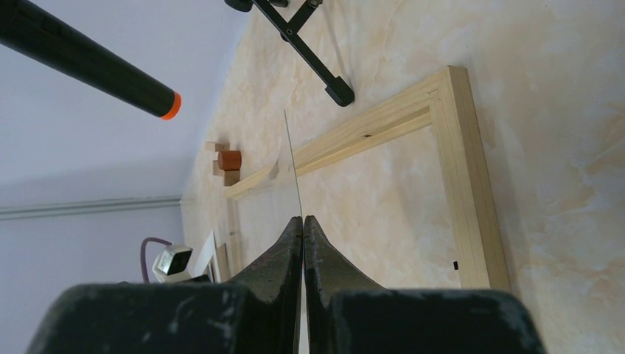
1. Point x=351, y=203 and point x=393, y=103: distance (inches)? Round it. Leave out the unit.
4
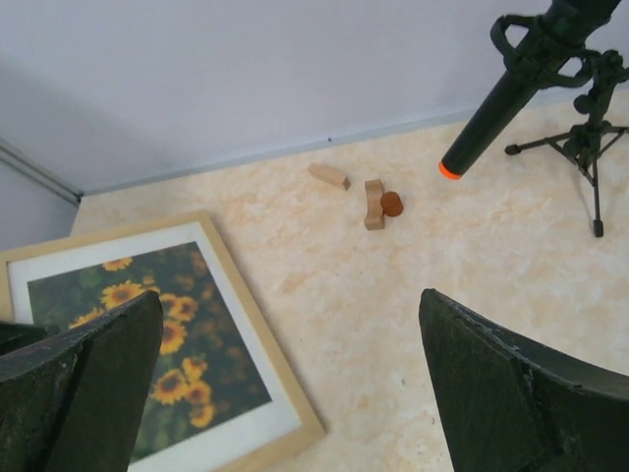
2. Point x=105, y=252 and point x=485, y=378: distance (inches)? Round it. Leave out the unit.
27
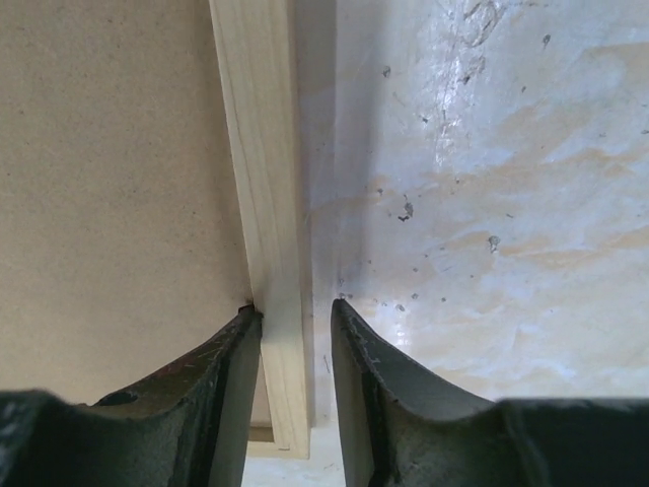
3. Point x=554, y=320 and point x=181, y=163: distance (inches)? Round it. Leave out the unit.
5
